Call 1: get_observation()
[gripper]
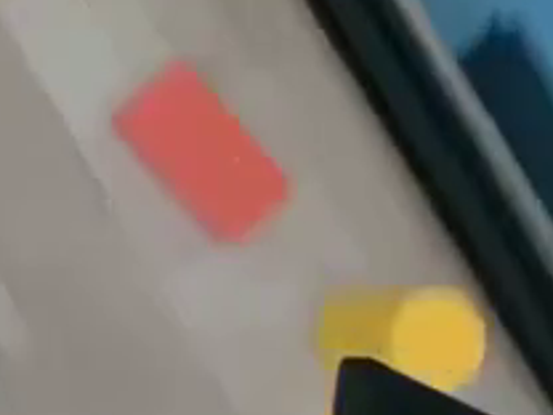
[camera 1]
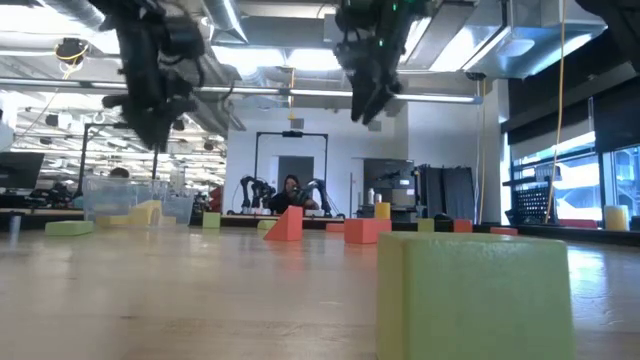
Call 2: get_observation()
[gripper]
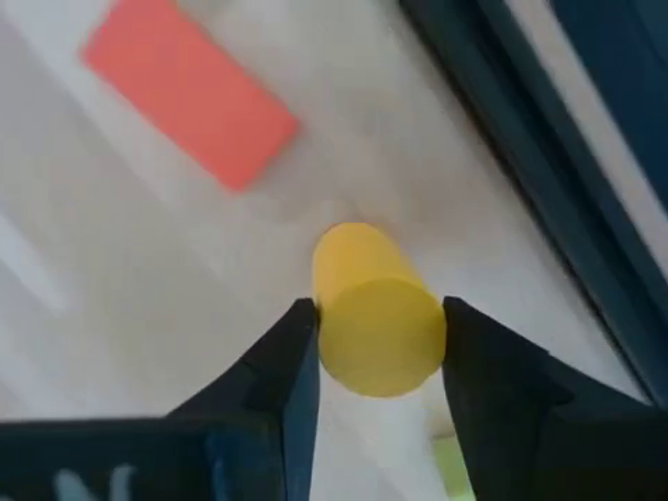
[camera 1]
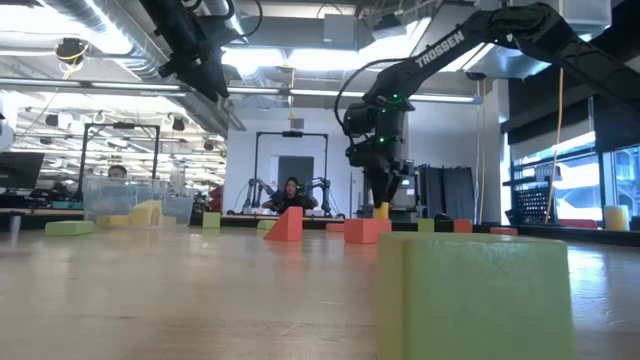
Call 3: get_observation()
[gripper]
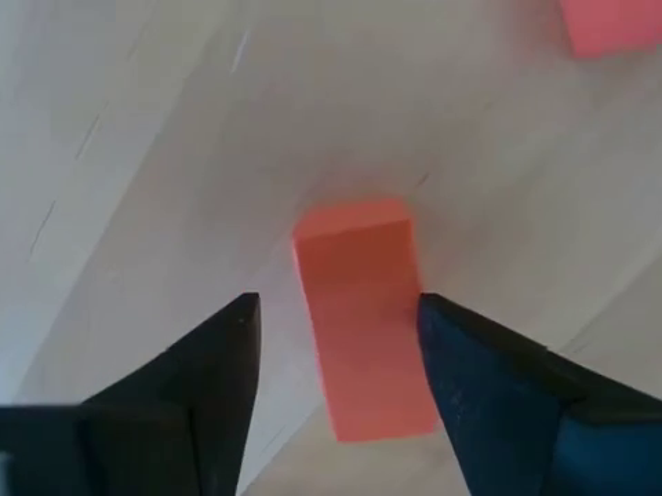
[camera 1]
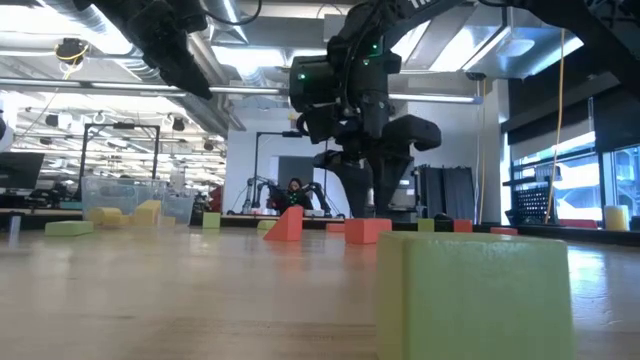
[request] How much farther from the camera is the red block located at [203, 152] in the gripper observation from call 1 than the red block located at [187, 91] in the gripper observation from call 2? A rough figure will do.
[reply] 17 cm
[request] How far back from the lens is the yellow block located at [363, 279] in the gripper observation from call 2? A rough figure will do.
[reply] 10 cm
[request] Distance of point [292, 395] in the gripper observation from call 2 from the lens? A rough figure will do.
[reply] 7 cm
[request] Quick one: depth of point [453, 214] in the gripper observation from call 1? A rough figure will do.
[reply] 33 cm
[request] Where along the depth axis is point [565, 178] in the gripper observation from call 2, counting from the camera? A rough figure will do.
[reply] 14 cm
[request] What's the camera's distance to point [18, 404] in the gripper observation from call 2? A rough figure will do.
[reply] 17 cm
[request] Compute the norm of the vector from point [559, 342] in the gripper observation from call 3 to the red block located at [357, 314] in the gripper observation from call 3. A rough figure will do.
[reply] 7 cm
